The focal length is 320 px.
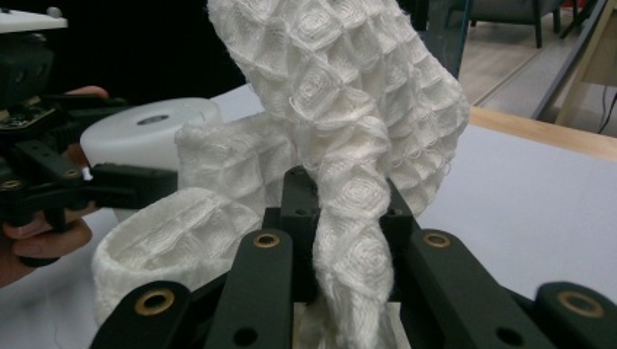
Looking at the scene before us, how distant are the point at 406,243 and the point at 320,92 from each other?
44 millimetres

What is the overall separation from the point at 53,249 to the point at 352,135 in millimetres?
231

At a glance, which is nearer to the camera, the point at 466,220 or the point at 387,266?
the point at 387,266

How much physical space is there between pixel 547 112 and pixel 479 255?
5.192ft

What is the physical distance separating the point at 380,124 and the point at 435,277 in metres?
0.040

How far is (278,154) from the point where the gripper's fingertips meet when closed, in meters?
0.024

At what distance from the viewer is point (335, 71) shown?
0.081 meters

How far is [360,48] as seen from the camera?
0.084m

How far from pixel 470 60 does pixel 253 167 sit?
2.891 m

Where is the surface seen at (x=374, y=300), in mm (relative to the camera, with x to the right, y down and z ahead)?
(14, 26, 66)

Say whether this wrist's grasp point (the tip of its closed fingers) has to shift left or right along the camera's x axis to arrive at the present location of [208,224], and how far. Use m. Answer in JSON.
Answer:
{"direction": "left", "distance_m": 0.042}

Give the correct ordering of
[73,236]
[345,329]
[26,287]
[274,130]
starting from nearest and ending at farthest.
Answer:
[345,329] → [274,130] → [73,236] → [26,287]

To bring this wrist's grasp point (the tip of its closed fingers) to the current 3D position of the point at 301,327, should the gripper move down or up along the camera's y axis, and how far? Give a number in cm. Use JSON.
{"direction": "down", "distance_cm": 3.3}

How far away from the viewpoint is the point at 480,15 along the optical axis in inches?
99.33

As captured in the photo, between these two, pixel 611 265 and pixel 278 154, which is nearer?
pixel 278 154

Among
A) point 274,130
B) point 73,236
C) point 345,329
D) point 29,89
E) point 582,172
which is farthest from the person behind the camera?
point 582,172

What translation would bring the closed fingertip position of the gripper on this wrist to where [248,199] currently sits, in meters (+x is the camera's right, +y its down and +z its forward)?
(-0.031, 0.003, 0.005)

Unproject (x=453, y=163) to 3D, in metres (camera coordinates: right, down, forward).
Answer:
(0.159, -0.012, 0.345)

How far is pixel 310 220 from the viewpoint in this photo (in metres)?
0.079

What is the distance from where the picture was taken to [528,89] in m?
1.961

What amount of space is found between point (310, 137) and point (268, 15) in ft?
0.109

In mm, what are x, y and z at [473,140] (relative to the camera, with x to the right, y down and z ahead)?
(199, -41, 378)

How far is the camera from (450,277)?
6.0 centimetres

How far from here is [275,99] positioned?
0.088 metres

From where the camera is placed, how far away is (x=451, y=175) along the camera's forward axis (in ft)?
1.077

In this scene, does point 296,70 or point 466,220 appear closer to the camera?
point 296,70

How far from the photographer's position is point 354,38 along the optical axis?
8.3 centimetres
